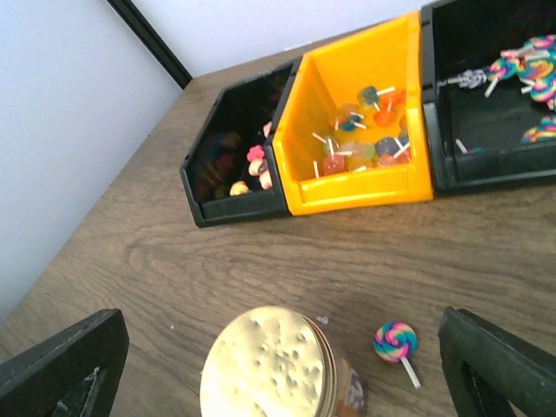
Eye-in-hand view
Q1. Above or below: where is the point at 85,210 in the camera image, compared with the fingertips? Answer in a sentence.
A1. The point at 85,210 appears above the fingertips in the camera image.

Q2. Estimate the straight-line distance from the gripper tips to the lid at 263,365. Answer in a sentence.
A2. Right now, the lid at 263,365 is 10.8 centimeters from the gripper tips.

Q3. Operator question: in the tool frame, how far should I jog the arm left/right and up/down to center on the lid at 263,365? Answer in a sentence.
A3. The alignment correction needed for the lid at 263,365 in the gripper's own frame is 1.0 centimeters to the left and 8.8 centimeters down.

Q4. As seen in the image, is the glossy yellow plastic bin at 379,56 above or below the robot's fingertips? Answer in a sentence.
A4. In the image, the glossy yellow plastic bin at 379,56 is above the robot's fingertips.

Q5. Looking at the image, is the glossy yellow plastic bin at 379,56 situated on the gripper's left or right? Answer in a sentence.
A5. In the photo, the glossy yellow plastic bin is found to the right of the gripper.

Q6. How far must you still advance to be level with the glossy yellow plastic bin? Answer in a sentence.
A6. To be level with the glossy yellow plastic bin, the gripper must still advance 30.6 centimeters.

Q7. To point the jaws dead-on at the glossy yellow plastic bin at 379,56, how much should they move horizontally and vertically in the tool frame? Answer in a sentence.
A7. In gripper coordinates, pointing the fingers straight at the glossy yellow plastic bin at 379,56 calls for a shift of 9.9 centimeters to the right and 6.6 centimeters up.

